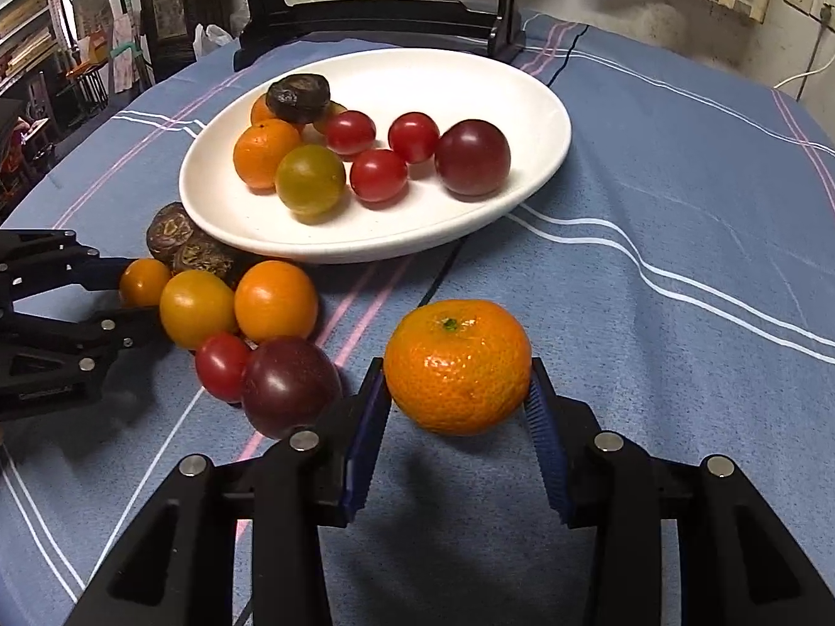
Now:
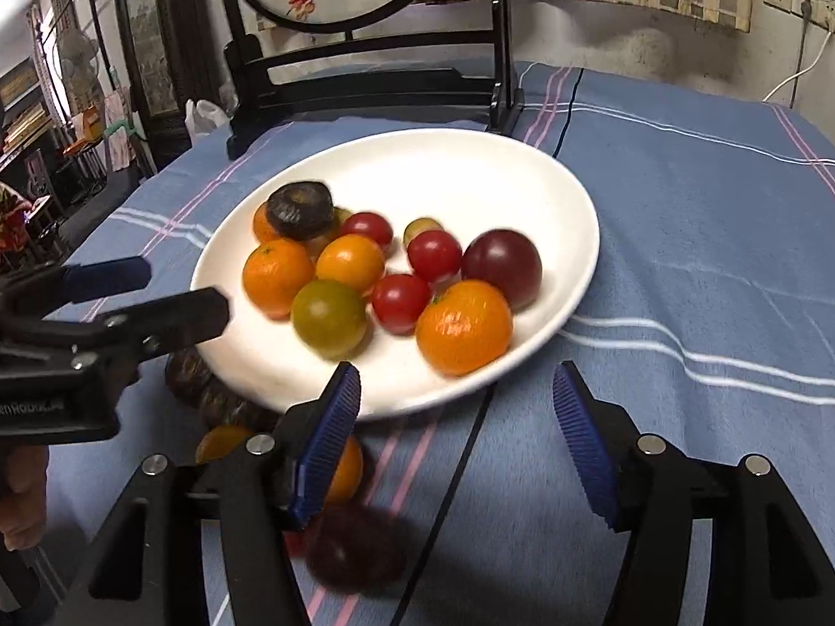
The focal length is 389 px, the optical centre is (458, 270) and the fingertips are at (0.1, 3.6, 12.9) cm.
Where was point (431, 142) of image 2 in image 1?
[428, 59]
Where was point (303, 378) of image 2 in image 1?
[280, 230]
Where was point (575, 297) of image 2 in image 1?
[534, 179]
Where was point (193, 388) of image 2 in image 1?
[172, 247]
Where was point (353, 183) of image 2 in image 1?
[349, 88]
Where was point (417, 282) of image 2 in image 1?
[394, 158]
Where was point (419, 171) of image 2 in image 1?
[413, 82]
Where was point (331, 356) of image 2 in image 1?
[308, 213]
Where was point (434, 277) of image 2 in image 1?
[410, 157]
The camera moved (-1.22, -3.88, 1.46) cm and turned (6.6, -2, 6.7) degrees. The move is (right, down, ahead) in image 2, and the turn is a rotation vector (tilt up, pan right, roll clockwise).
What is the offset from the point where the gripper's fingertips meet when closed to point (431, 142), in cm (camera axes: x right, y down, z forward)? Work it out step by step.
Same point in image 1: (428, 59)
Lens distortion: too large to triangulate
Estimated depth ≈ 31.2 cm
Right of the camera ≈ -2.2 cm
Down from the camera ≈ -10.6 cm
From the fingertips = (right, down, depth) − fingertips = (-2.2, -10.6, 31.2) − (0.1, 3.6, 12.9) = (-2.3, -14.2, 18.3) cm
Between the fingers? no
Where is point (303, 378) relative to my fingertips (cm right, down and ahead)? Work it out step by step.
Same point in image 1: (280, 230)
Lens distortion: too large to triangulate
Estimated depth ≈ 18.1 cm
Right of the camera ≈ -7.9 cm
Down from the camera ≈ 5.5 cm
From the fingertips = (right, down, depth) − fingertips = (-7.9, 5.5, 18.1) − (0.1, 3.6, 12.9) = (-8.0, 1.9, 5.2) cm
Between the fingers? no
